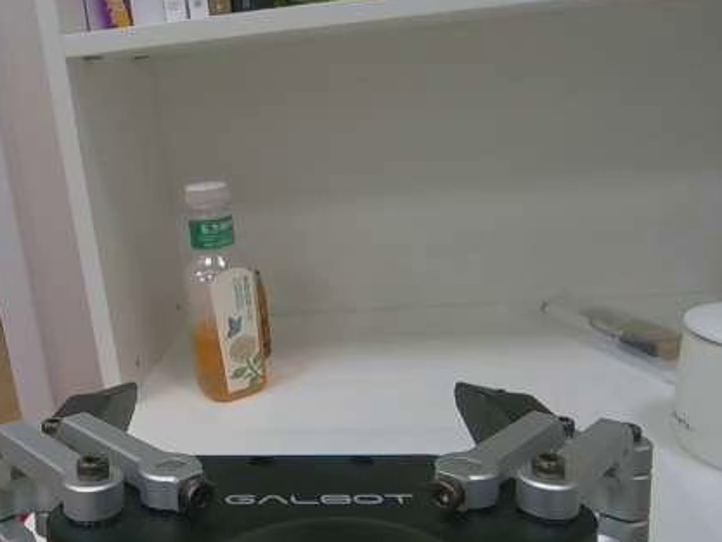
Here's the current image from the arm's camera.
Q: how long the juice bottle at pixel [222, 290] is?
A: 202 millimeters
Q: distance from camera to the juice bottle at pixel [222, 290]?
A: 615 millimeters
Q: Tell me if the juice bottle at pixel [222, 290] would slide into a 120 millimeters opening without touching the sides. Answer yes or no.
A: Yes
